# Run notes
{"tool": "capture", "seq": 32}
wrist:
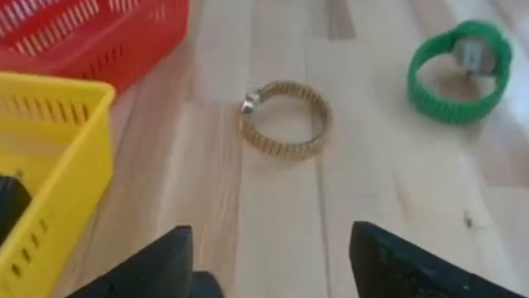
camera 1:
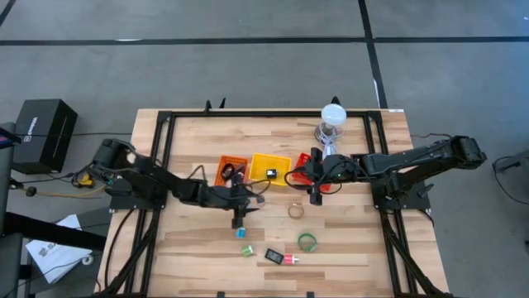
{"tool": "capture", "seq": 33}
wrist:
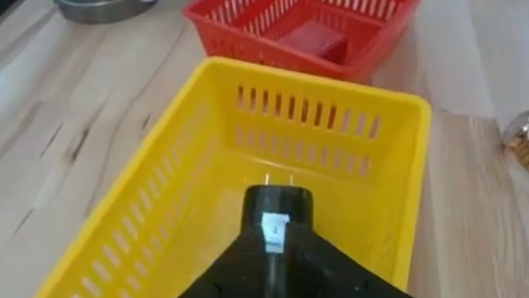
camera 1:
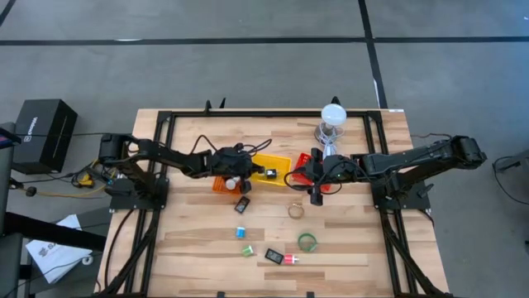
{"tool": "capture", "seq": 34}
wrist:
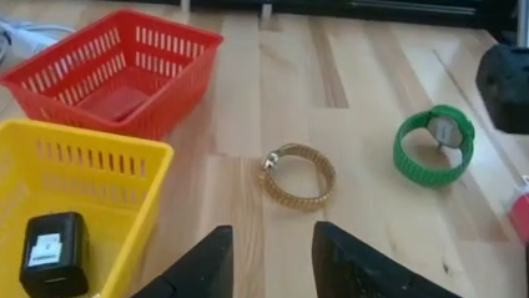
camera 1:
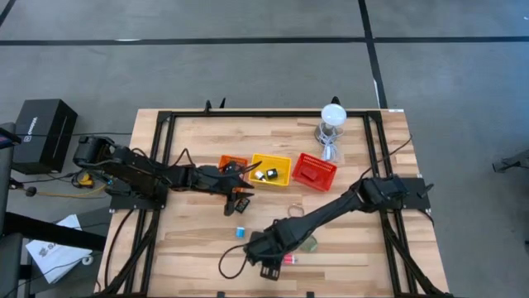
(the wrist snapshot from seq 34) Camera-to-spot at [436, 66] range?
19.1 in
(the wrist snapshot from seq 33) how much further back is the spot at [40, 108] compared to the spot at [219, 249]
2.9 in
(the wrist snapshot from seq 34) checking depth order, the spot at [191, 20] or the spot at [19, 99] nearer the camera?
the spot at [19, 99]
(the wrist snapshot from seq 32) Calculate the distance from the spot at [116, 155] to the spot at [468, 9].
12.8 in
